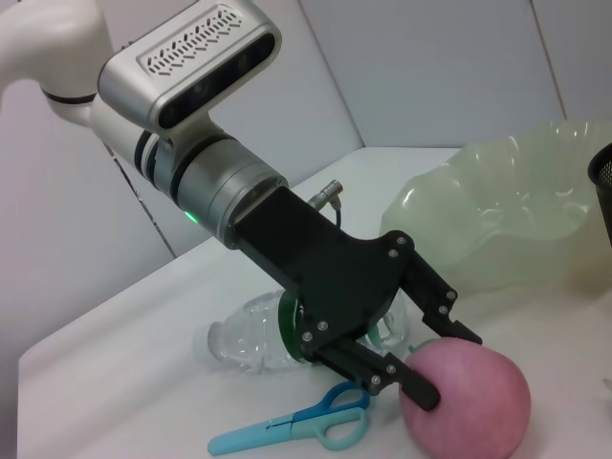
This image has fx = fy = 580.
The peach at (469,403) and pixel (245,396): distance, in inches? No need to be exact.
9 in
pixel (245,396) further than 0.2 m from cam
yes
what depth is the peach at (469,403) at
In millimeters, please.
278 mm
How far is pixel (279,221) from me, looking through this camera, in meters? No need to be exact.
0.33 m
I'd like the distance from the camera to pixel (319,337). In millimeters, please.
291 mm
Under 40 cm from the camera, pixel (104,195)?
no
